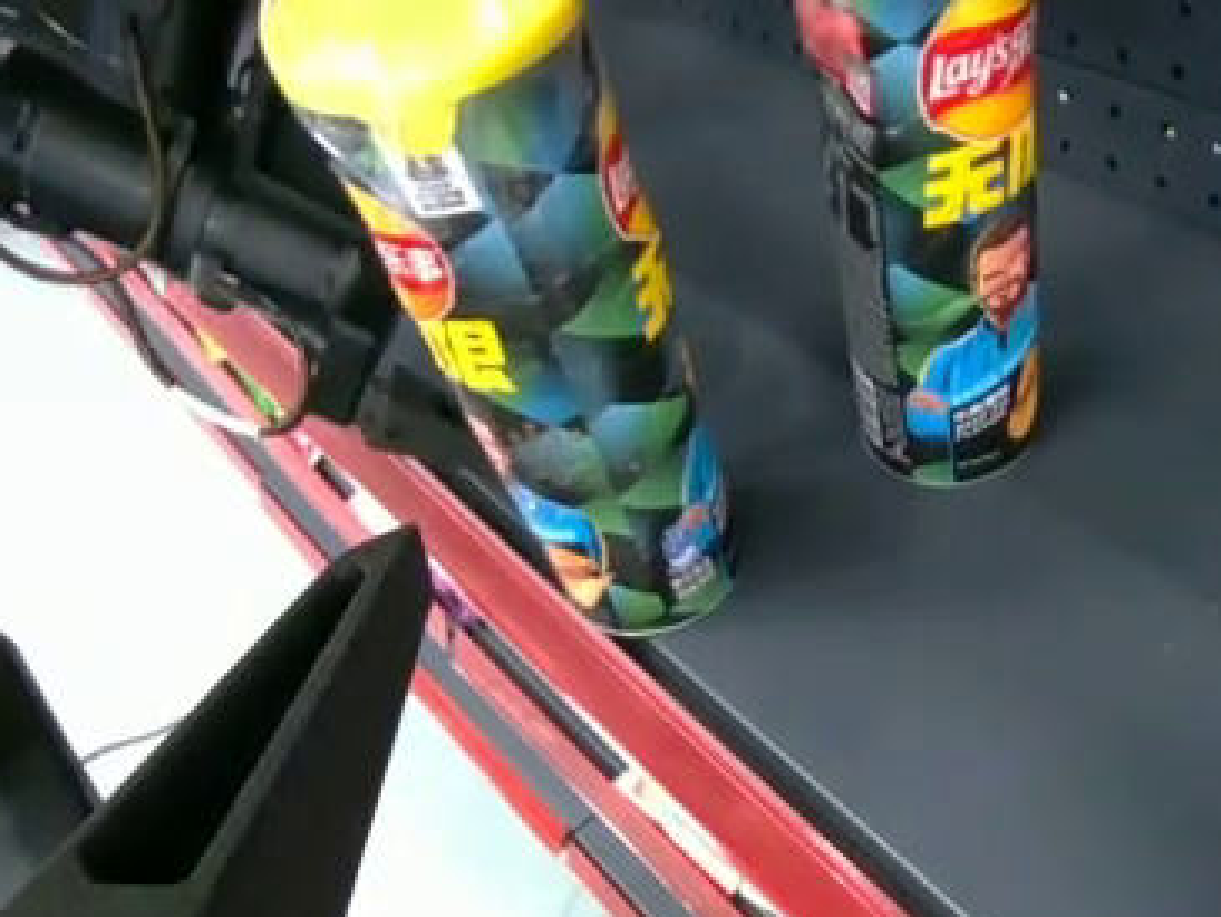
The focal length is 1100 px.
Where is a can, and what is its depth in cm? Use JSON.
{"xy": [921, 61], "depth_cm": 26.0}
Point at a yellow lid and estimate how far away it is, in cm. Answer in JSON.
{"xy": [379, 61], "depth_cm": 20.7}
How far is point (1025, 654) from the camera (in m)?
0.352
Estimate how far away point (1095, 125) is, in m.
0.457
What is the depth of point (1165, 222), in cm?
45.7
